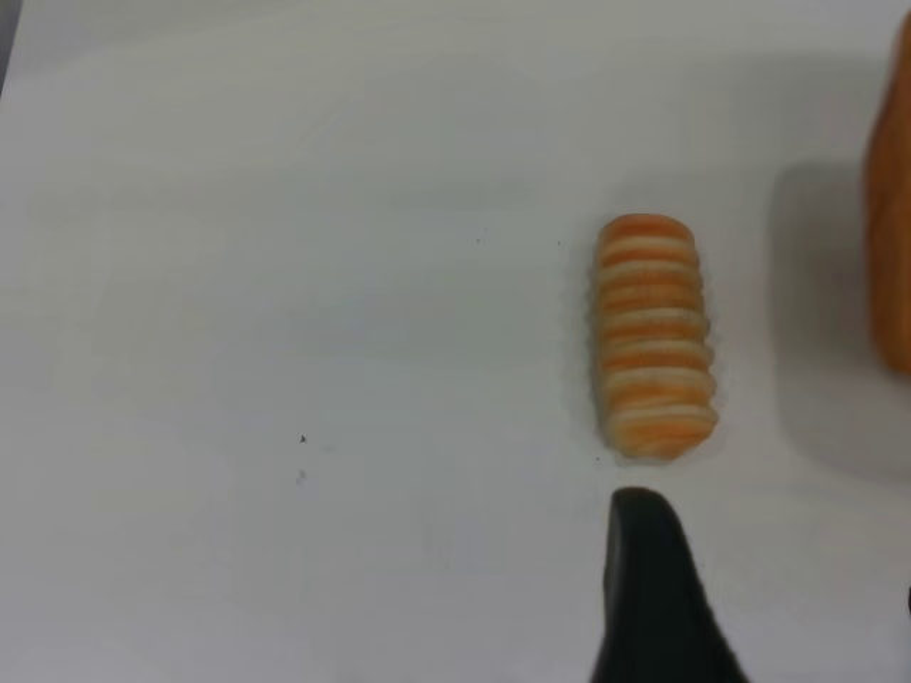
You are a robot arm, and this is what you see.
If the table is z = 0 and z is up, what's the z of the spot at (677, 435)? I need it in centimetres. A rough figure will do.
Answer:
3 cm.
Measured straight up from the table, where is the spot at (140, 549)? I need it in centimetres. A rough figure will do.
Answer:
0 cm.
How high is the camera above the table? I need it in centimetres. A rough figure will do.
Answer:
47 cm.
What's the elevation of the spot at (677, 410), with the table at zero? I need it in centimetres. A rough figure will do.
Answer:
4 cm.
